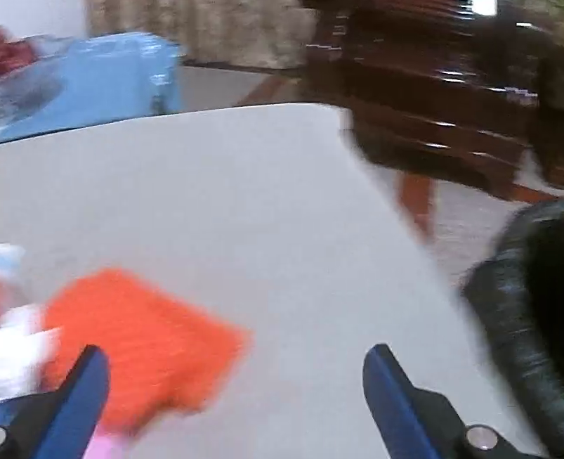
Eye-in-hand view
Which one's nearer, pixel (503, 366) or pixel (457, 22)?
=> pixel (503, 366)
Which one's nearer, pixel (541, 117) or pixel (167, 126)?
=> pixel (167, 126)
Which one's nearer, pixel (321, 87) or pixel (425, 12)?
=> pixel (321, 87)
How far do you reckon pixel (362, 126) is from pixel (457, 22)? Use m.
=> 0.73
